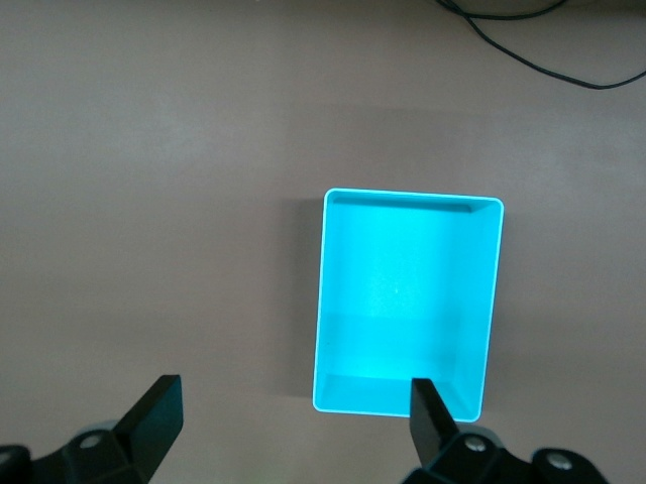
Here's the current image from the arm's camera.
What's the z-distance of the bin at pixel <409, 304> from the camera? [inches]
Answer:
approx. 25.1in
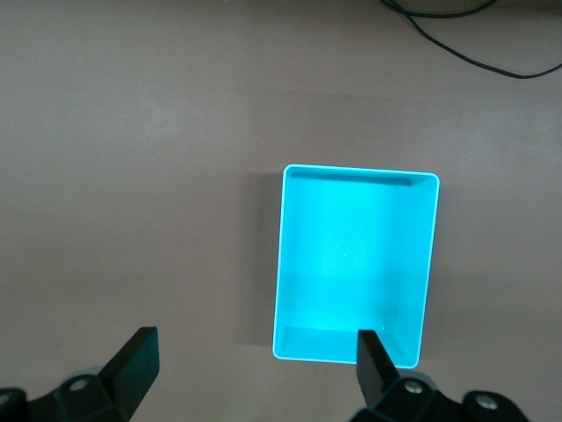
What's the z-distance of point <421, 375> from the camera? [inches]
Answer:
approx. 25.6in
